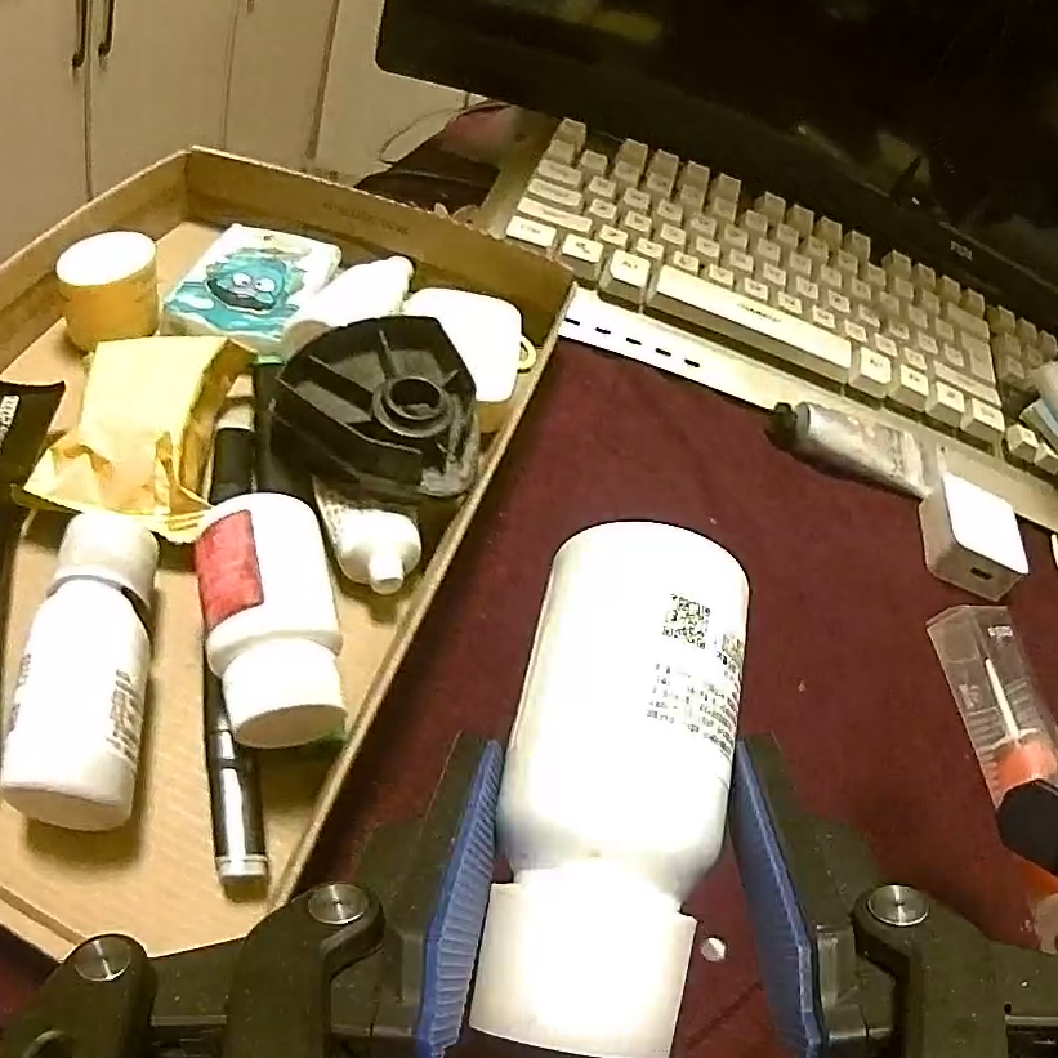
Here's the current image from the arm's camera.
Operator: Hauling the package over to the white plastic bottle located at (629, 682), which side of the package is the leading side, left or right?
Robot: left
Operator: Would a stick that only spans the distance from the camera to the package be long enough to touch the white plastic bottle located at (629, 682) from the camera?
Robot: yes
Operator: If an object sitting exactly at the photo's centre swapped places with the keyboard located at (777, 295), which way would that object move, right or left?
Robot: right
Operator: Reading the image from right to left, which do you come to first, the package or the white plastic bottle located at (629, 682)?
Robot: the package
